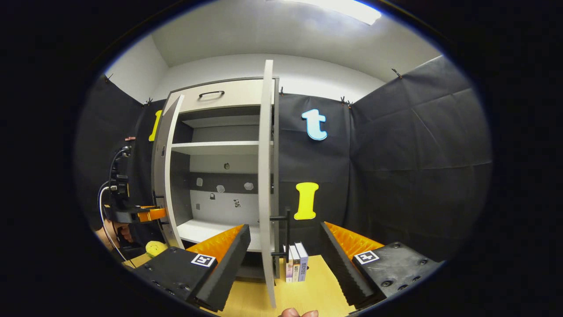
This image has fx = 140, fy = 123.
Between pixel 328,68 and the dark curved handle seen at 212,92, how far is it? Round it. 170 cm.
Between pixel 267,252 and pixel 208,71, how far is it? Round it. 190 cm.
Between pixel 234,75 and the double-door shoe cabinet seen at 220,145, how far is it? Round it. 130 cm.
Between pixel 282,156 and pixel 359,108, how far is it? Round it. 72 cm.
Depth estimate for the double-door shoe cabinet seen at 220,145, please. Round it. 46 cm.
What distance separates the dark curved handle seen at 212,92 from the camera? Round it. 42 cm.
Say the depth of pixel 234,75. Round it. 122 cm.
